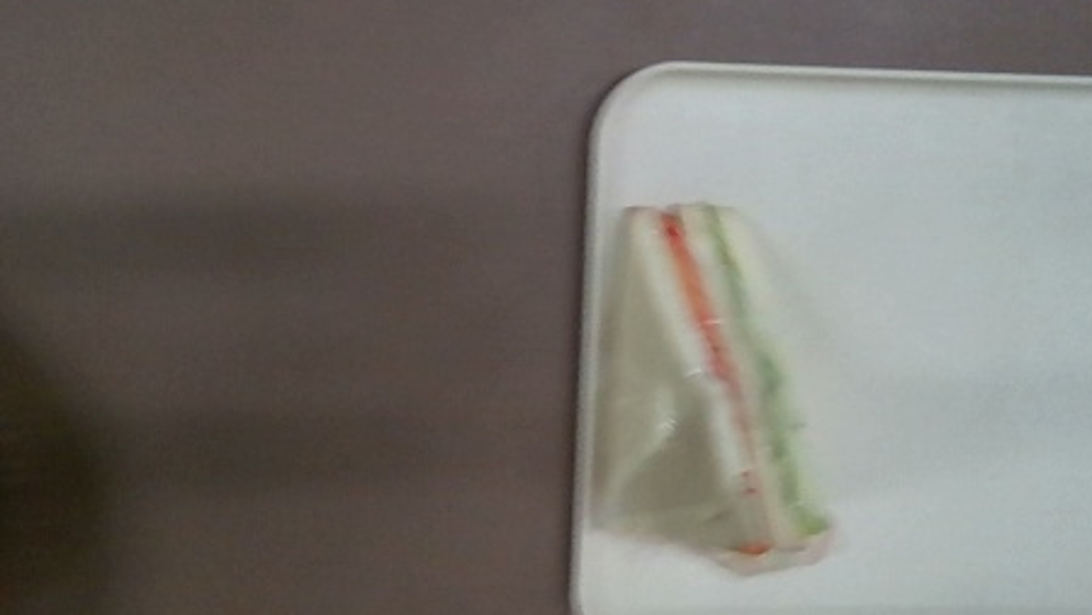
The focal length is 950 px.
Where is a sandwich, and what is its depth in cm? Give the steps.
Pixel: (721, 387)
Endpoints: (630, 209), (724, 566)
Size in the image = √((724 - 630)² + (566 - 209)²) = 369 px
Real size ≈ 16.8 cm
Depth = focal length · real size / size in the image = 950 · 16.8 / 369 = 43.3 cm
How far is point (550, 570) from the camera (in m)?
0.42
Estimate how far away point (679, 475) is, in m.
0.41
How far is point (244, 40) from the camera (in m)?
0.38
